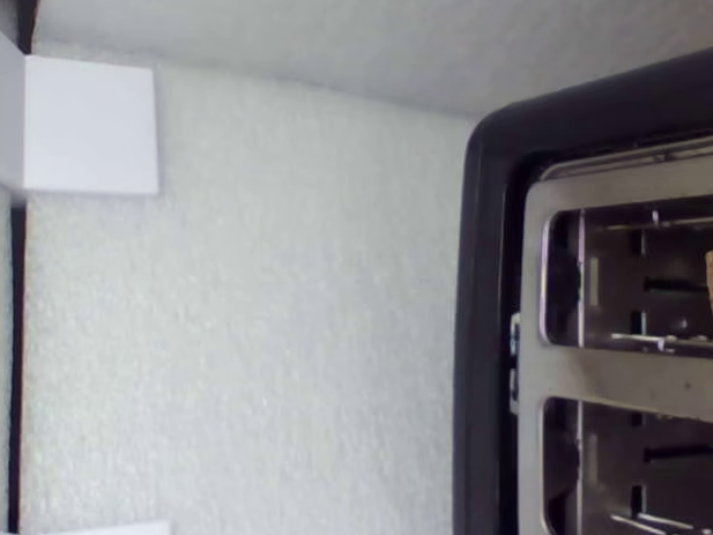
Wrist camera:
nearest pick (point (29, 389), the white foam walls at pixel (264, 316)): Point (29, 389)
depth reading for the toaster at pixel (496, 281): 377mm
depth reading for point (547, 342): 348mm
distant one of point (601, 344), point (120, 289): Point (120, 289)
camera-to-point (261, 275) distance: 480mm
distance from camera to point (567, 513): 350mm
sensor-to-point (292, 89) distance: 545mm
